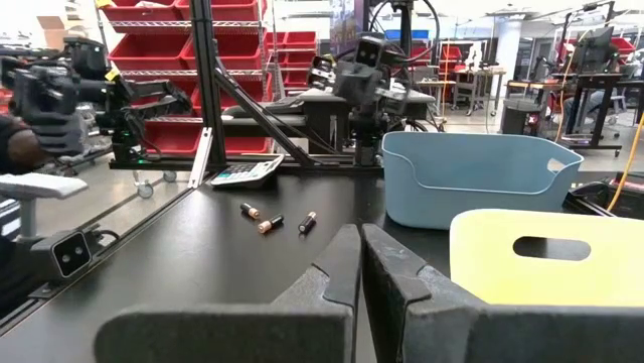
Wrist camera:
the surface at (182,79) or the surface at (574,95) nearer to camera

the surface at (182,79)

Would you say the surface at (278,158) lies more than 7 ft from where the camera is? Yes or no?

no

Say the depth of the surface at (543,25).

14.9 ft

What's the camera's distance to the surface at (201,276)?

1.4 ft

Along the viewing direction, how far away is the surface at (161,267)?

1.5 ft

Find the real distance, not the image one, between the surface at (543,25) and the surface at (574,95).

5.2 ft

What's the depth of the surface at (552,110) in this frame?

12.7 ft

